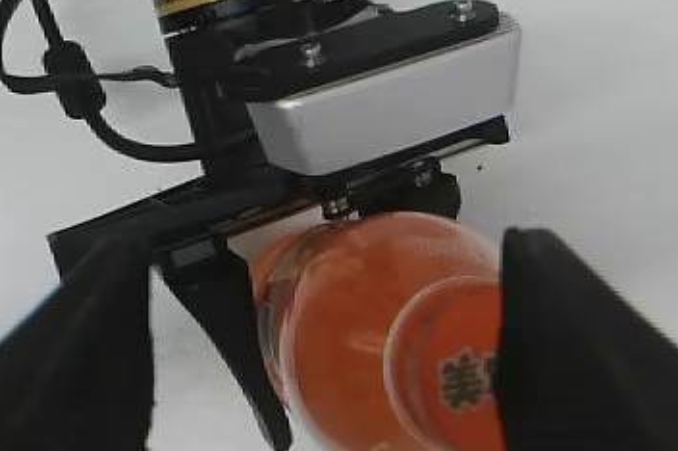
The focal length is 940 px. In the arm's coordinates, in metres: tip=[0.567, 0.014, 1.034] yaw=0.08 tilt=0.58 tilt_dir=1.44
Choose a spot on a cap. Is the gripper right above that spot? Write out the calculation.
Cap: at (445, 353)
Where the gripper would land: (254, 277)
Offset right in the image ≈ 0.021 m
Offset up in the image ≈ -0.008 m
Image right, in the arm's axes = (cos(yaw), sin(yaw)) = (cos(0.08), sin(0.08)) = (0.997, 0.080)
Image up, in the arm's axes = (-sin(yaw), cos(yaw)) = (-0.080, 0.997)
Move = offset right · image right + offset up · image up = 0.021 · (0.997, 0.080) + (-0.008) · (-0.080, 0.997) = (0.022, -0.006) m
New position = tip + move = (0.567, 0.014) + (0.022, -0.006) = (0.589, 0.008) m
Distance to move = √(0.022² + (-0.006)²) = 0.023 m
Lined up (within 0.02 m)? 0.023 ≥ 0.02, so no
